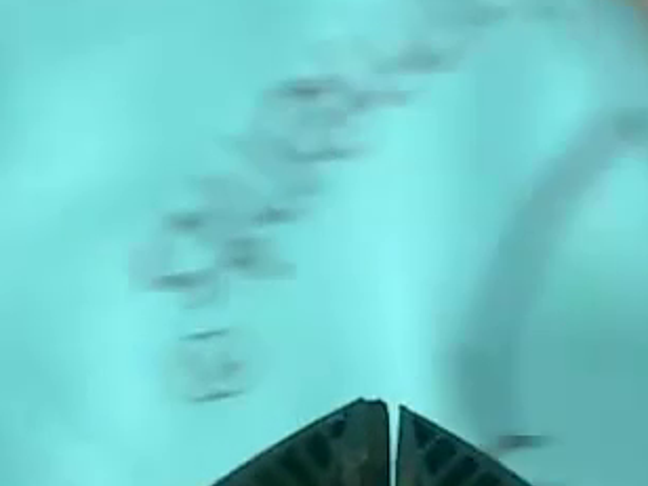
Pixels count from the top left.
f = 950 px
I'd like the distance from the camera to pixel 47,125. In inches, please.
6.4 in.
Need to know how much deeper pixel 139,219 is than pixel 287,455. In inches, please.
1.8 in.
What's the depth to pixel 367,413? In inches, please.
5.1 in.
